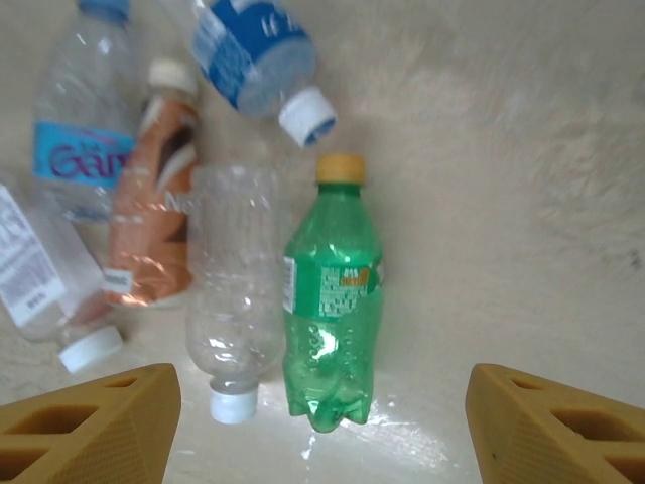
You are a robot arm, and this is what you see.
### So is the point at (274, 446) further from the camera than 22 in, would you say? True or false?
false

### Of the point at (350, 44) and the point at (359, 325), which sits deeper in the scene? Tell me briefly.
The point at (350, 44), I'd say.

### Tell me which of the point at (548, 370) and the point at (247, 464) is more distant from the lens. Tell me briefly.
The point at (247, 464) is deeper.

